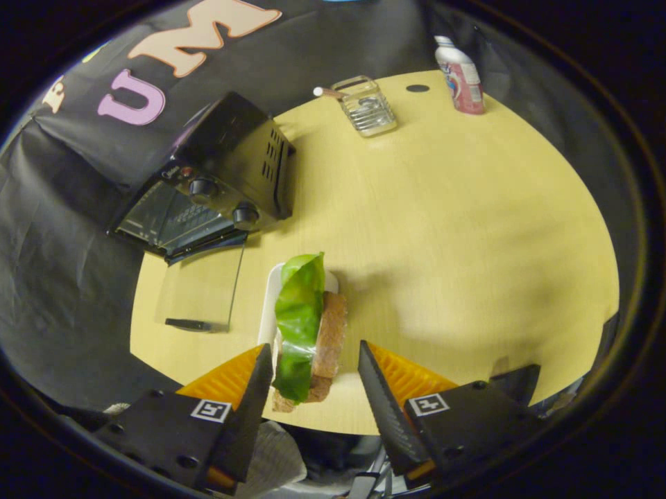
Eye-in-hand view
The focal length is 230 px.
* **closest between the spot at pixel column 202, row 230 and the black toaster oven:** black toaster oven
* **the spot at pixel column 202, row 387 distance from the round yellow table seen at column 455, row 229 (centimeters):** 27.8
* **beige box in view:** Nope
